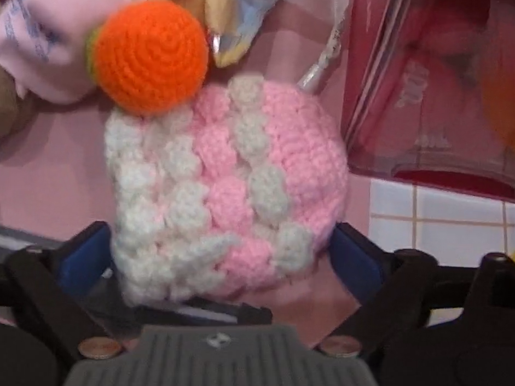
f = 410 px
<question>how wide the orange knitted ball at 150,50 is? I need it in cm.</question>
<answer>About 4.2 cm</answer>
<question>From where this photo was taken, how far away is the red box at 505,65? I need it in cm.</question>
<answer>About 10.2 cm</answer>
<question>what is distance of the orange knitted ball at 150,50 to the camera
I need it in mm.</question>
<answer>About 136 mm</answer>
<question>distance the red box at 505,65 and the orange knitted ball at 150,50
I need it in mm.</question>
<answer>About 115 mm</answer>
